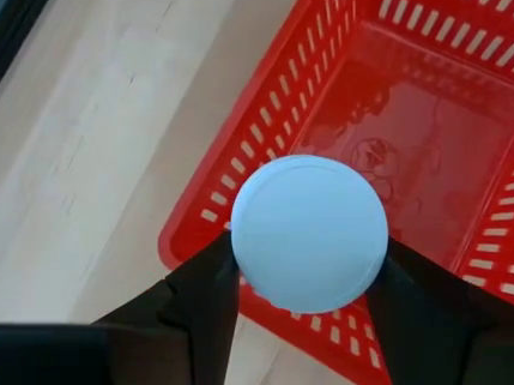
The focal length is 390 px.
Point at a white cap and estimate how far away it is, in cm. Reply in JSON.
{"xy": [308, 221], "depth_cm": 8.5}
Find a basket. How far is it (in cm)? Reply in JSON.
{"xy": [445, 77], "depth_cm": 17.7}
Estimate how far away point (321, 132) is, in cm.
17.8
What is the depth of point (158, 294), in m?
0.069
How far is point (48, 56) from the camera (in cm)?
20.2
